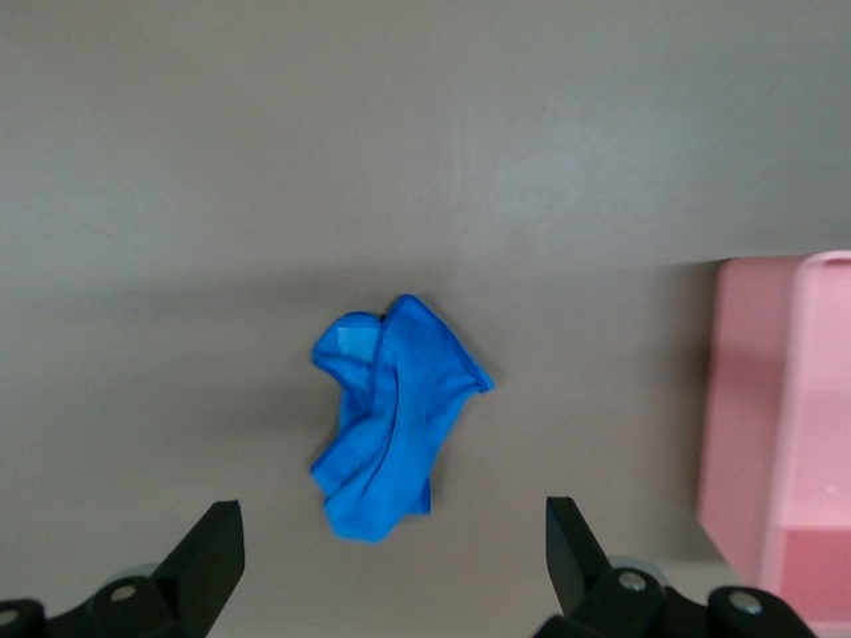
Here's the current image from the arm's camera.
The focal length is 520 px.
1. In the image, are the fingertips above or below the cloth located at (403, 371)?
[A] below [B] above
[A] below
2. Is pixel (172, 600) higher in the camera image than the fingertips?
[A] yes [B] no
[B] no
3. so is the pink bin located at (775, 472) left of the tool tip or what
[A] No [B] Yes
[A] No
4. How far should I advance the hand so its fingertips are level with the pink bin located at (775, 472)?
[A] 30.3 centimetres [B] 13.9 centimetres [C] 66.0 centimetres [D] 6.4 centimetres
[B] 13.9 centimetres
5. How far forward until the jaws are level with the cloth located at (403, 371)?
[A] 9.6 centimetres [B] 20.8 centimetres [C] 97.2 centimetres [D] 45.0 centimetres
[B] 20.8 centimetres
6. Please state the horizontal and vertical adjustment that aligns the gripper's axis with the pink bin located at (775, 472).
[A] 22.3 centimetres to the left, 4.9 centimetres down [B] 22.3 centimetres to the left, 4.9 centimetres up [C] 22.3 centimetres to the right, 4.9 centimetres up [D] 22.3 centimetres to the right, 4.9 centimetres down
[D] 22.3 centimetres to the right, 4.9 centimetres down
